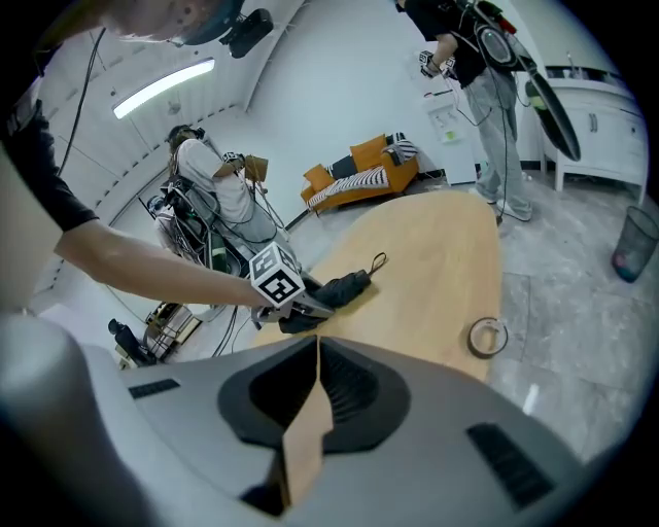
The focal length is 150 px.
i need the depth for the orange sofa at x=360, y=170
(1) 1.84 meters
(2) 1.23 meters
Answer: (1)
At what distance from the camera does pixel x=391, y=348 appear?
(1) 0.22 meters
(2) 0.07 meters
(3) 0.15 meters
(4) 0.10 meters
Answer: (1)
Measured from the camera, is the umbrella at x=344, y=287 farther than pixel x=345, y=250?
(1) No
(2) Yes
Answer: (1)
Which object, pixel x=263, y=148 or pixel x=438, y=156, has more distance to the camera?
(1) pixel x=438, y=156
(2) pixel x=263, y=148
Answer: (2)
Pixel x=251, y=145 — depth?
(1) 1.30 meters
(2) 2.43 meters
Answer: (2)
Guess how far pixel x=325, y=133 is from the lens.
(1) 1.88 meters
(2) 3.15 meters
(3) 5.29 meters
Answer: (1)
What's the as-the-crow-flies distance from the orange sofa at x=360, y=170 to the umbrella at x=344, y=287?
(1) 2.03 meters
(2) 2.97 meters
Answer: (1)
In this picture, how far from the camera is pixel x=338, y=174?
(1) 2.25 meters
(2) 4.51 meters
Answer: (1)
